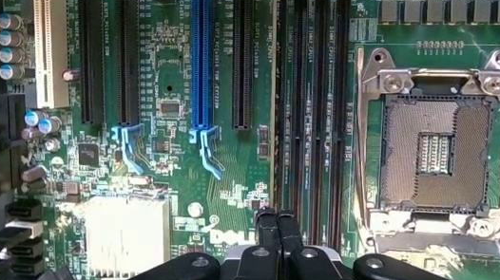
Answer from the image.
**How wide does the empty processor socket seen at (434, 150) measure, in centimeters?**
4.8 cm.

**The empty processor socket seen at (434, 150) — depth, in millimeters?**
183 mm.

